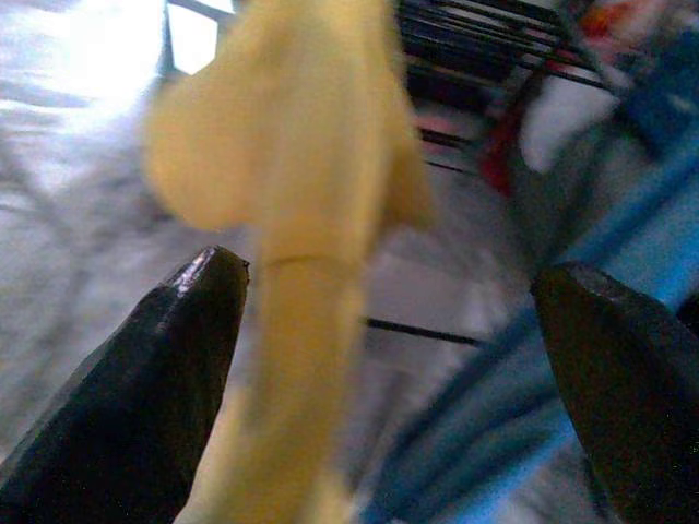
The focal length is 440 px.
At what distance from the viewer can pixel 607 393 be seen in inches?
2.90

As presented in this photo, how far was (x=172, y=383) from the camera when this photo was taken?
6.4 centimetres

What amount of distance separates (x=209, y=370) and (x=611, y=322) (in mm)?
68

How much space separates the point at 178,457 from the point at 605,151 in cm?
98.2

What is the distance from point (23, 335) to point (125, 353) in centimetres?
94.5

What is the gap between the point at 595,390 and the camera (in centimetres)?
7.7

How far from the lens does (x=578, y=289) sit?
82 mm

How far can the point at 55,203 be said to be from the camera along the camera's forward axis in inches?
38.37

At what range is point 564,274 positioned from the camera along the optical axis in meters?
0.089

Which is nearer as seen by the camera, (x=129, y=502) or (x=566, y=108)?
(x=129, y=502)

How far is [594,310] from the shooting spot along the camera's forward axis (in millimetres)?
77

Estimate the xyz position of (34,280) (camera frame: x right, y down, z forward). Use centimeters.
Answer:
(-61.1, 4.4, 86.0)

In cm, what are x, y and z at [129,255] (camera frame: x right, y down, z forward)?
(-45.9, -0.3, 92.7)

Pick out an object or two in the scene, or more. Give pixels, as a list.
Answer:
- yellow cloth (301, 197)

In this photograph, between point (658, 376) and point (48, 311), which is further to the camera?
point (48, 311)

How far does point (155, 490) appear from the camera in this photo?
0.063m

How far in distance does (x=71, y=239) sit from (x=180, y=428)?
1.023 m
